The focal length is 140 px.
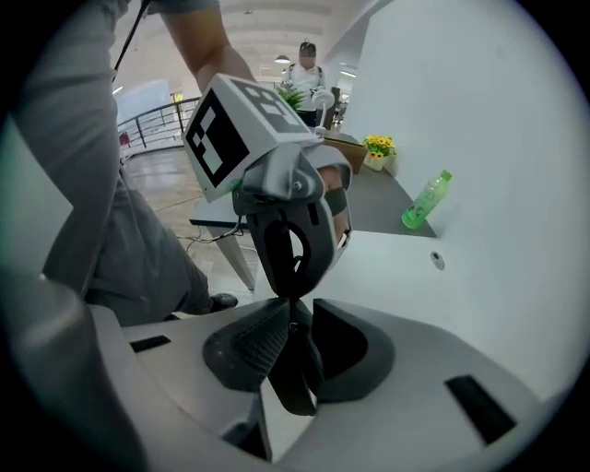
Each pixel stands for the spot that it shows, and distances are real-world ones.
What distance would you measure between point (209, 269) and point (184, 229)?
21.23 inches

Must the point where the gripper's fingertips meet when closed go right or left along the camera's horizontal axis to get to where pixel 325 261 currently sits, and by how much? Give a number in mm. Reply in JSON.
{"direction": "right", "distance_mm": 30}

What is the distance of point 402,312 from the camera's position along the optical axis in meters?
0.22

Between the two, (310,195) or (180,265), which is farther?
(180,265)

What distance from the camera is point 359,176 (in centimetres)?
53.5

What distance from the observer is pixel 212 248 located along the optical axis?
1033mm

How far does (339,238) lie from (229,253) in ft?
1.46

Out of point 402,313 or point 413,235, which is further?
point 413,235

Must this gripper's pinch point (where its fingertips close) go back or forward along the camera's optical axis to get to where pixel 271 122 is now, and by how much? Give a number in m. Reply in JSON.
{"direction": "back", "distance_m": 0.039}

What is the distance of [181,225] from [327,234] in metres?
1.54

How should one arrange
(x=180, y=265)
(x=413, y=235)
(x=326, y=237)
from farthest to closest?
(x=413, y=235), (x=180, y=265), (x=326, y=237)

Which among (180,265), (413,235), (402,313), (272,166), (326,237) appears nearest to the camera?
(272,166)

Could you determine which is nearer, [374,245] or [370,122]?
[374,245]

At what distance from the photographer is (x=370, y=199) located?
1.440 ft

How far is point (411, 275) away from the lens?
0.28 meters

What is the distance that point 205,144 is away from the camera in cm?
8.1

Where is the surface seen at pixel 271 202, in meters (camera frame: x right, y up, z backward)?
(-0.023, 0.026, -0.118)

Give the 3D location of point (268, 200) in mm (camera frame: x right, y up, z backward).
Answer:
(-26, 28, -118)

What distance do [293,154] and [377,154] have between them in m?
0.65

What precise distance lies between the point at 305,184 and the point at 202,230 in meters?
1.36

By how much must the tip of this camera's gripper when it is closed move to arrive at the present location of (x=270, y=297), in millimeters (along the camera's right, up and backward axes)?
(-39, -56, -111)

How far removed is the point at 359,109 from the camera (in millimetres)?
876

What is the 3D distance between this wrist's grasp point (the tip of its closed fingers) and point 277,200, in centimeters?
8.0

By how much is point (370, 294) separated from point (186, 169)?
260.6 centimetres

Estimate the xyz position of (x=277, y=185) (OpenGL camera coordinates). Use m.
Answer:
(-0.013, 0.029, -0.083)

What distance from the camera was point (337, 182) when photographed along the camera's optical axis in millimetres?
132

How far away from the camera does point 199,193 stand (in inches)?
55.47
